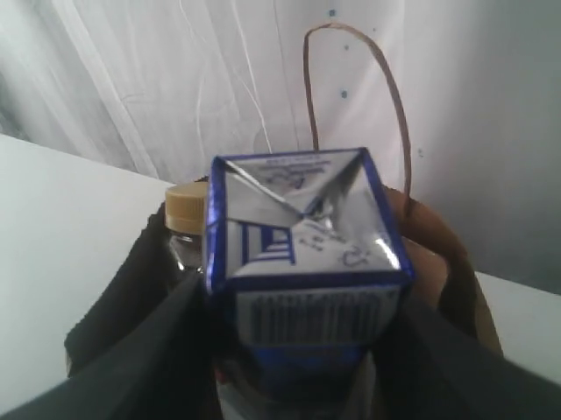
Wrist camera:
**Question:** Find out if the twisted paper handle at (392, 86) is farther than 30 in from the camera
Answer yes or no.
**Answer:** No

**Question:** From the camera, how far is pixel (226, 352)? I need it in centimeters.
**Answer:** 9.6 cm

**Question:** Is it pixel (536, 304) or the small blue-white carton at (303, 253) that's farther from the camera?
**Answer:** Pixel (536, 304)

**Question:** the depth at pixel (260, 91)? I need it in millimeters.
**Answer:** 656 mm

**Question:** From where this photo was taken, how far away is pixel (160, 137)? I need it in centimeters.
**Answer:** 86.0 cm

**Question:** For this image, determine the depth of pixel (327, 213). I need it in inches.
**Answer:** 3.4 in

